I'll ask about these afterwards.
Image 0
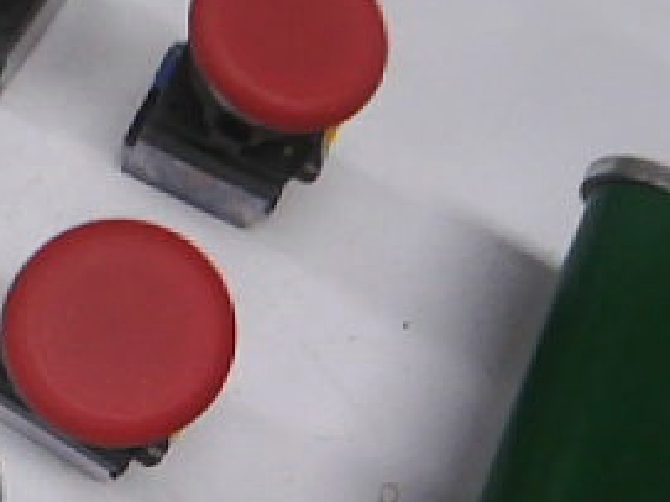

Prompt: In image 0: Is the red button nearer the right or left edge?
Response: Left.

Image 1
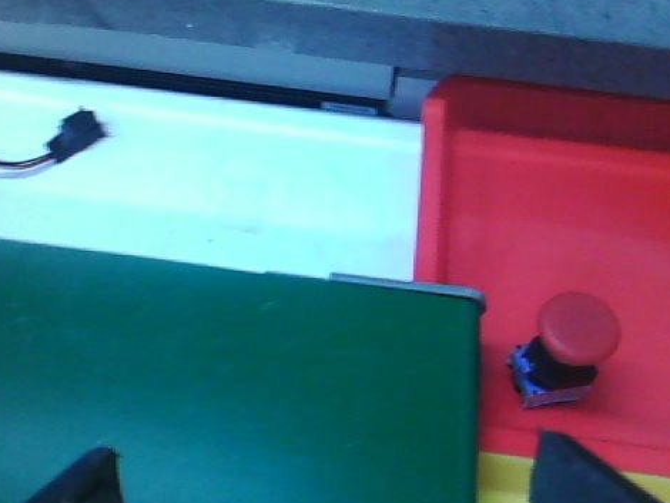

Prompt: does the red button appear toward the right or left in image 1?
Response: Right.

